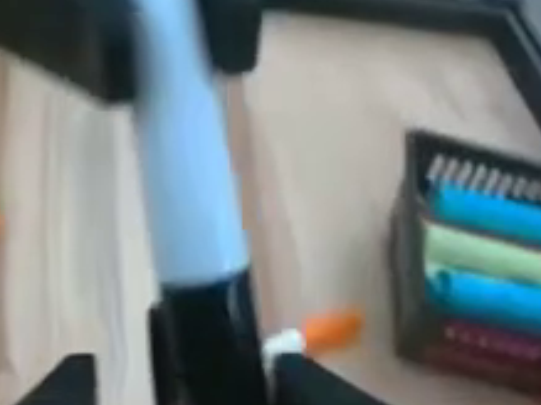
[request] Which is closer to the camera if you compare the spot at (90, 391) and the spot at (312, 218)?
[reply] the spot at (90, 391)
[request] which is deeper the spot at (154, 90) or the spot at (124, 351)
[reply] the spot at (124, 351)
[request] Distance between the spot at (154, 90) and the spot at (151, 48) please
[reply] 0.5 cm
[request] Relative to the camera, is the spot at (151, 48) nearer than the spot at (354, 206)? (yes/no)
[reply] yes
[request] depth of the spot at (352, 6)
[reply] 56.3 cm
